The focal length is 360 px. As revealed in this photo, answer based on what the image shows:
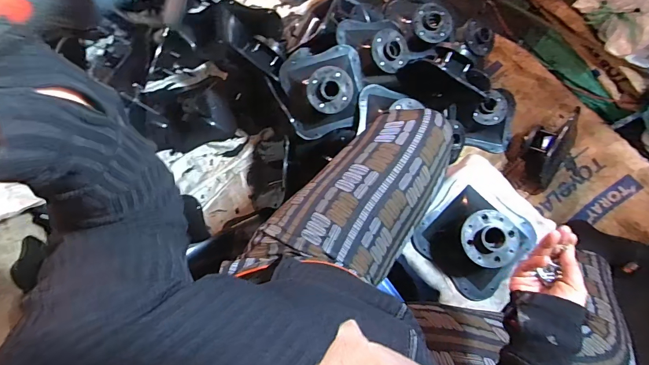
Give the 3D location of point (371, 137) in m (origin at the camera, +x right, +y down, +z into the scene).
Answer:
(0.081, -0.077, 0.623)

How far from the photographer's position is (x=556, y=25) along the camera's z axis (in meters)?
1.036

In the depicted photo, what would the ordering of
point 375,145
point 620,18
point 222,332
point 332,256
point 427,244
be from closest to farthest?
point 222,332 < point 332,256 < point 375,145 < point 427,244 < point 620,18

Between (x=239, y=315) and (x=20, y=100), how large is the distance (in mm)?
162

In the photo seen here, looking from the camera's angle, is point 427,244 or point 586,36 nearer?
point 427,244

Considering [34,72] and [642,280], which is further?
[642,280]

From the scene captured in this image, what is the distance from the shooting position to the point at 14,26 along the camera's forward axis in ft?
0.520

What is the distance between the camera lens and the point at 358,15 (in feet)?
3.028

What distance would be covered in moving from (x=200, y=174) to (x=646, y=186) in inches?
48.52

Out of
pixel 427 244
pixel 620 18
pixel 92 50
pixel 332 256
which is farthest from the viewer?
pixel 92 50

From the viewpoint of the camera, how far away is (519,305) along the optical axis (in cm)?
43.8

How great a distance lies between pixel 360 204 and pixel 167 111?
686mm

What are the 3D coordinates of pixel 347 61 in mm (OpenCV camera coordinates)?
(53, -281, 839)

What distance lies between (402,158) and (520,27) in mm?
720

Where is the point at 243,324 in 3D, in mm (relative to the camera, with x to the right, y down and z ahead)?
(-51, 90, 229)

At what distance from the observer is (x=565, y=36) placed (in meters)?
1.033

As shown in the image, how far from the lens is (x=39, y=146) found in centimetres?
16.8

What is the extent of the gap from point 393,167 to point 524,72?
0.712 m

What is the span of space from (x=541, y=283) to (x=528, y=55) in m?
0.804

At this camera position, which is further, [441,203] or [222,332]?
[441,203]

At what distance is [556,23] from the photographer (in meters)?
1.036

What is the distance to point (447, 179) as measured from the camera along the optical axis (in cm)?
74.3

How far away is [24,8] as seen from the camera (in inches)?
6.23
